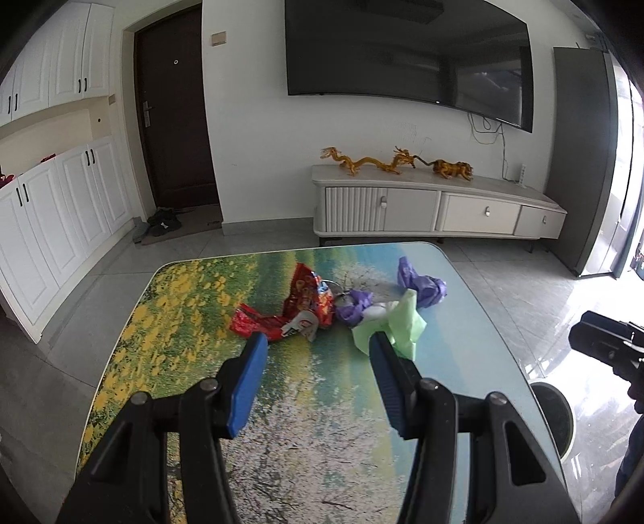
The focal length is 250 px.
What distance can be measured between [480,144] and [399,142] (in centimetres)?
58.2

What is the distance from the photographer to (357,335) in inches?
11.07

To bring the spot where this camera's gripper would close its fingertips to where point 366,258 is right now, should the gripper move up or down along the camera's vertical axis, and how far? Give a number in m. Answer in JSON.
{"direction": "up", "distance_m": 0.059}

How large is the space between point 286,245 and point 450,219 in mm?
919

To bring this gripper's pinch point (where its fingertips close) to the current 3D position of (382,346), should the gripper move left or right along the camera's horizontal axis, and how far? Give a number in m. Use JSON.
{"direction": "right", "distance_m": 0.028}

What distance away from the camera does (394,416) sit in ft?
0.244

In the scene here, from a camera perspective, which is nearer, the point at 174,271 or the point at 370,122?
the point at 174,271

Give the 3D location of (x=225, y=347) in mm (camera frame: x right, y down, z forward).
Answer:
(-121, 97, 293)

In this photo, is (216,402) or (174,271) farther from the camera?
(174,271)

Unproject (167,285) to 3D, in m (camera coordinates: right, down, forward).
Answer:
(-0.282, 0.025, 0.399)

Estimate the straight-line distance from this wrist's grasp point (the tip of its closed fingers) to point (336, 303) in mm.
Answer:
190

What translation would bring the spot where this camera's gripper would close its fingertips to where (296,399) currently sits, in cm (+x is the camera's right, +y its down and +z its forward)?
(-2.4, 10.0, 10.7)

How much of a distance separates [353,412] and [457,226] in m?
1.271

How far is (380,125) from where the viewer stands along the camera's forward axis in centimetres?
112.6

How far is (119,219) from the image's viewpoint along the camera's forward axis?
1.619 meters

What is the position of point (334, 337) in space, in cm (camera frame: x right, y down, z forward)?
(2.0, 8.3, 30.3)

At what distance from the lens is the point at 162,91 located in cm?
137.7

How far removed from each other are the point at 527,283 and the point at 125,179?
122.89 inches

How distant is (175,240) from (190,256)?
0.352 m

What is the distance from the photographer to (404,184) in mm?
1056

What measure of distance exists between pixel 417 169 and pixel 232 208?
1140 mm

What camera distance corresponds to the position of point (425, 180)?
42.62 inches

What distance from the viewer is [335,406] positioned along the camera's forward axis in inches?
8.99

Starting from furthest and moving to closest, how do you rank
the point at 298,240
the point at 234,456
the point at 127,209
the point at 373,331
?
1. the point at 127,209
2. the point at 298,240
3. the point at 373,331
4. the point at 234,456

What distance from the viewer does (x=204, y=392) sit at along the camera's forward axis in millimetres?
69

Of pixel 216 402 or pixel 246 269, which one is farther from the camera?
pixel 246 269

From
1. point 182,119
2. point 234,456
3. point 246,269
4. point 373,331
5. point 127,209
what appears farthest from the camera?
point 127,209
